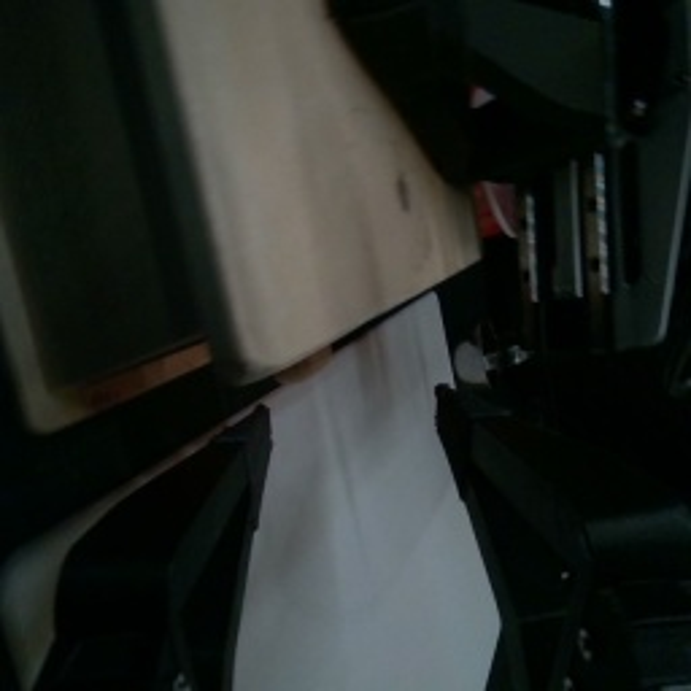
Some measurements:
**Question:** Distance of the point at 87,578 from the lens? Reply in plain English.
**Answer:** About 0.062m from the camera.

